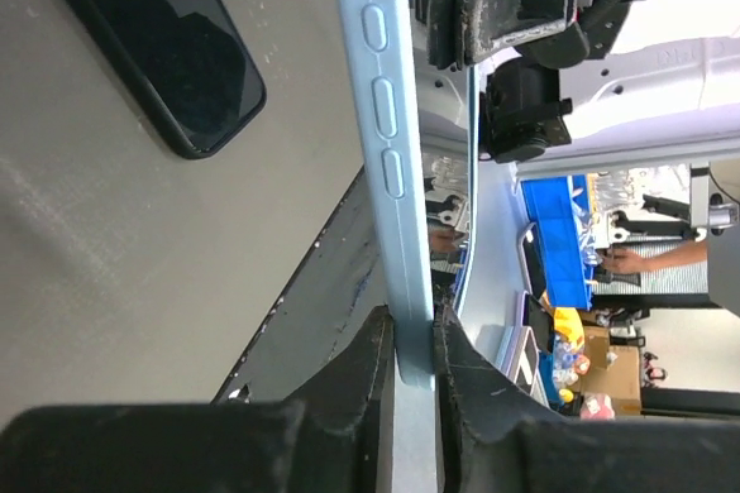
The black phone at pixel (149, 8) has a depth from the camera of twenty-two centimetres.
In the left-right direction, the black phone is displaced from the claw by twelve centimetres to the left.
